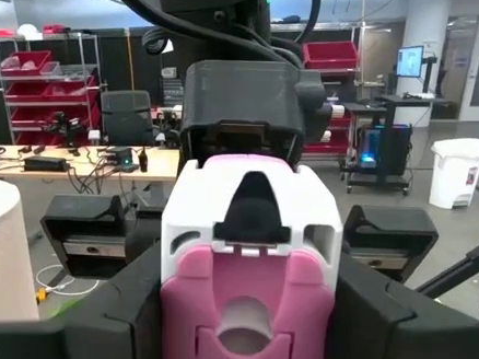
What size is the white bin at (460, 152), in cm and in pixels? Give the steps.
True span ≈ 64.1 cm
Edges: (457, 205), (461, 139)
Span in the image = √((461 − 457)² + (205 − 139)²) = 66 px
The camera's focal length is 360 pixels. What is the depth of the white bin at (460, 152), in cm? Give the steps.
Distance from the camera = focal length × true span / span in the image = 360 × 64.1 / 66 = 349.6 cm
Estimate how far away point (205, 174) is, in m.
0.08
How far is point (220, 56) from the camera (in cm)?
17.8
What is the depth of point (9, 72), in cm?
444.6
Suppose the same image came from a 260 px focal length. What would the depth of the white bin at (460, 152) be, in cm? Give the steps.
Distance from the camera = focal length × true span / span in the image = 260 × 64.1 / 66 = 252.5 cm
